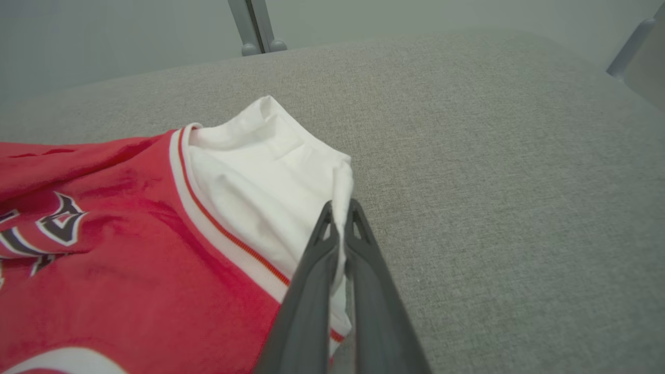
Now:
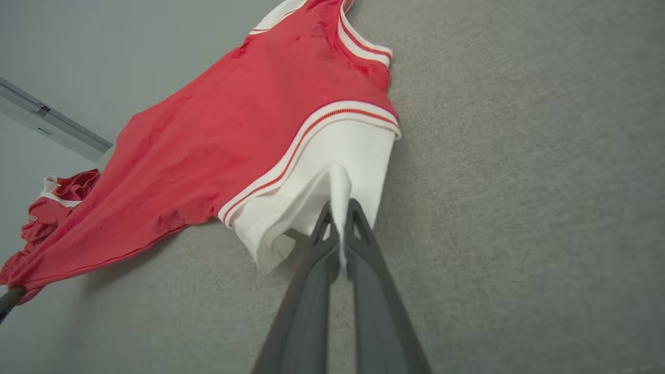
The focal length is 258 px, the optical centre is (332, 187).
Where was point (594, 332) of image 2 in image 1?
out of view
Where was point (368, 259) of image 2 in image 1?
on the gripper
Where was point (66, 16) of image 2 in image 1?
out of view
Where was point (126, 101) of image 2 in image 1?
out of view
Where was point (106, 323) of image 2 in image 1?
out of view
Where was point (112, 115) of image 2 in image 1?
out of view
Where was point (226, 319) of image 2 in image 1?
out of view
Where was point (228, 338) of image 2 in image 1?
out of view
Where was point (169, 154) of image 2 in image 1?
out of view
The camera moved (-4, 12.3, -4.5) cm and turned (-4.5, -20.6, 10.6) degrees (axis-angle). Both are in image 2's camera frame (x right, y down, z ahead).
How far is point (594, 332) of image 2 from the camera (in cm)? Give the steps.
Match in image 1: out of view, so can't triangulate
Depth by eye: about 9.9 cm
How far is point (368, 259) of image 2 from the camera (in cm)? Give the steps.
Match in image 1: it moves with the camera, so can't triangulate
Depth by eye: about 7.3 cm
